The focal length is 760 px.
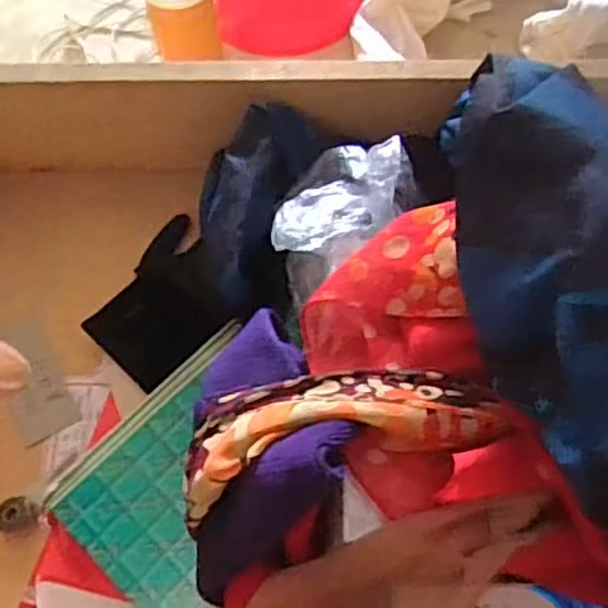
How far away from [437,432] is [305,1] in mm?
404

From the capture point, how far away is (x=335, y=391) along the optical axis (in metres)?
0.35

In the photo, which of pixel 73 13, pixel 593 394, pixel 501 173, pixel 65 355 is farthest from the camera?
pixel 73 13

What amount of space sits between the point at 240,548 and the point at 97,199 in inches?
11.69

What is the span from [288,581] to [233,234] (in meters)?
0.18

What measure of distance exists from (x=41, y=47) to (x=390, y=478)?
0.47 m

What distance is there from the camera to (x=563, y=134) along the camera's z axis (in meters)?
0.30

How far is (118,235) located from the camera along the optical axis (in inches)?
20.54

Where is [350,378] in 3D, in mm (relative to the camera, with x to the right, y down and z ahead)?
(22, 34, 354)

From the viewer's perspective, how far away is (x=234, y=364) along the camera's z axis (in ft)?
1.28

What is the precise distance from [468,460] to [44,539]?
0.814ft

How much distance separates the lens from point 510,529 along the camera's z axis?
337 millimetres

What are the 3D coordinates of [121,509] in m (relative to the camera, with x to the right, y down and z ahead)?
(-0.096, 0.108, 0.410)

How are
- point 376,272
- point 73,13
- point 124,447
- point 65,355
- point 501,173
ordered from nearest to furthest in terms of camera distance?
point 501,173
point 376,272
point 124,447
point 65,355
point 73,13

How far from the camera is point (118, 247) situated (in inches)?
20.37

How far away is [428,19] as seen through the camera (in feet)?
1.95

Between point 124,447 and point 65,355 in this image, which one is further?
point 65,355

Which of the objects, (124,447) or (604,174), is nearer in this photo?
(604,174)

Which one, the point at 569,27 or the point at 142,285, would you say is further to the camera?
the point at 569,27

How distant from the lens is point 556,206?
0.30m

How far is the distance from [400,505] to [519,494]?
52mm

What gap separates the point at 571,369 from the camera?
11.22 inches

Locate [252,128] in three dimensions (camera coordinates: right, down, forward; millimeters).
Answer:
(-30, -102, 442)
